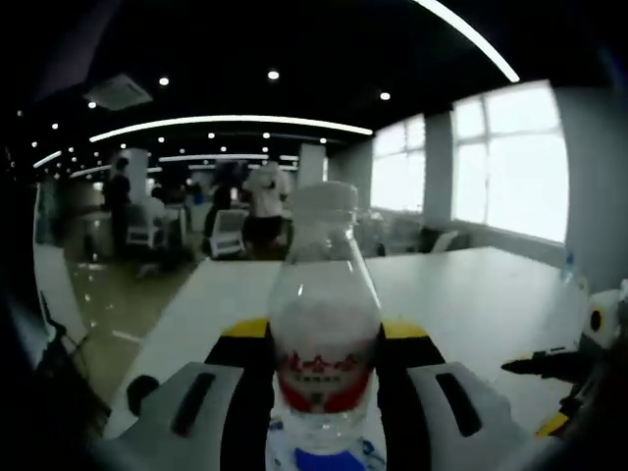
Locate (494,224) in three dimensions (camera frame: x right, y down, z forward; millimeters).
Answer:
(2056, -65, 1882)

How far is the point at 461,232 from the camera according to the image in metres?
2.352

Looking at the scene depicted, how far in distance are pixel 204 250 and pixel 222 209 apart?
1.823 ft

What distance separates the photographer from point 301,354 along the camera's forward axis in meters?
0.077

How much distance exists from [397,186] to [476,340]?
3.673m

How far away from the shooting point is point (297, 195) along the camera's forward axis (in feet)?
0.299

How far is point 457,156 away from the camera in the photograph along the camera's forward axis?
2368mm

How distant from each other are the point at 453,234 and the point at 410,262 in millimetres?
614

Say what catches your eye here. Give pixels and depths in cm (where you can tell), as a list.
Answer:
- white table [461, 294]: 67.6 cm
- clear water bottle [324, 324]

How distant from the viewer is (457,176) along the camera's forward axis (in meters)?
2.410

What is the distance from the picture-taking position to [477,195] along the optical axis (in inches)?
83.61

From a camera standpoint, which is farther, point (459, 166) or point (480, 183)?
point (459, 166)

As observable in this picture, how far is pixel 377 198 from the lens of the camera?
439.3 cm

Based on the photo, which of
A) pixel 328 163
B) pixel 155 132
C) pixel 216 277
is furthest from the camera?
pixel 328 163

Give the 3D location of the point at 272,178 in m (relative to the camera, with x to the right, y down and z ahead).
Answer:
(-0.647, -0.660, 2.562)

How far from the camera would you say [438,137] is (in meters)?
2.626

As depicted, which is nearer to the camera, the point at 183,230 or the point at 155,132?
the point at 183,230

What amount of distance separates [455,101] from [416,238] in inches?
85.42
